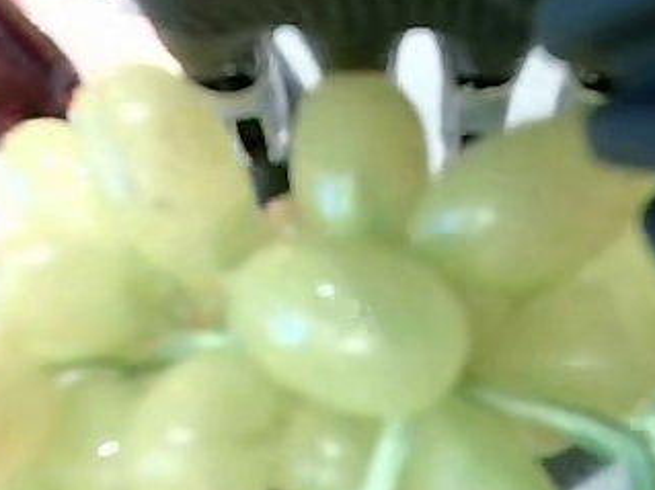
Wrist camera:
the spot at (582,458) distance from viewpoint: 5.4 inches
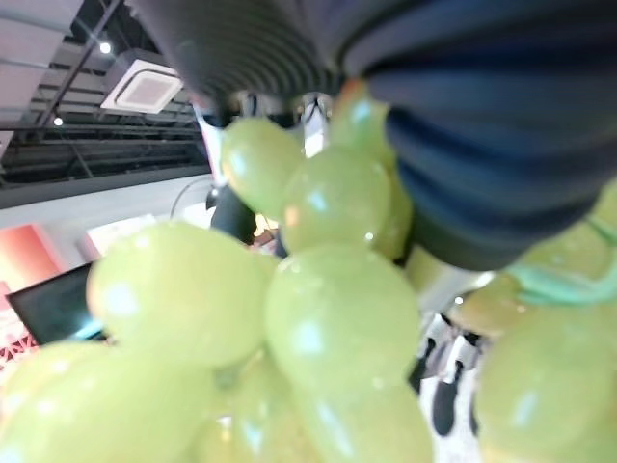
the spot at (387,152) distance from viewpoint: 3.1 inches
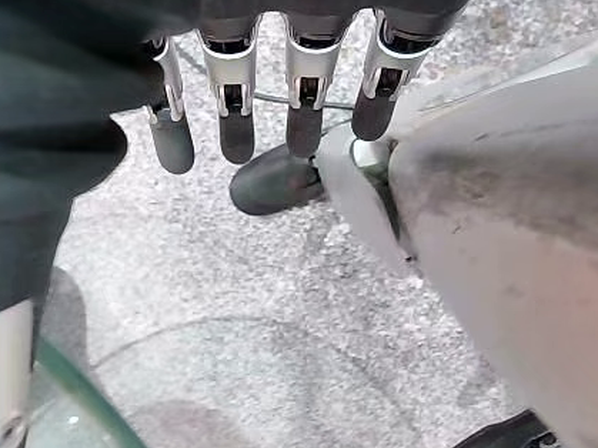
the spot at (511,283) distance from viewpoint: 4.1 inches
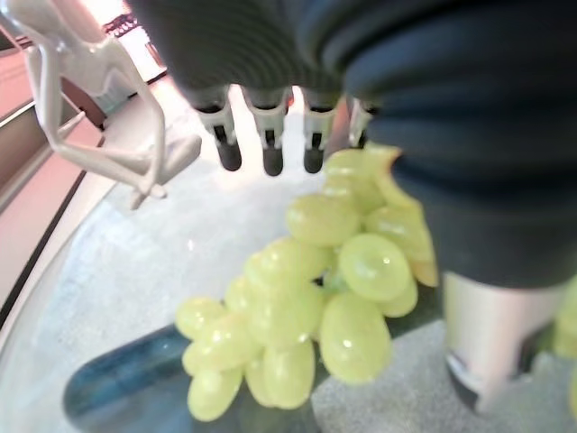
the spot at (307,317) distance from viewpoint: 4.4 inches
